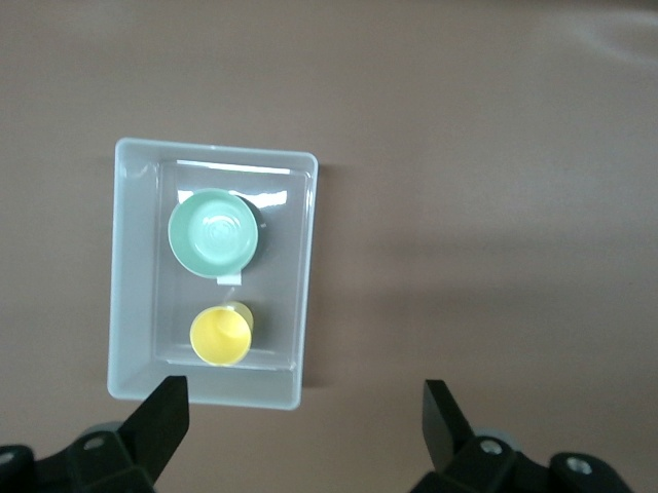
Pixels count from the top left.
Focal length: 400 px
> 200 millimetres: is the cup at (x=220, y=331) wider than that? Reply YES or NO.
NO
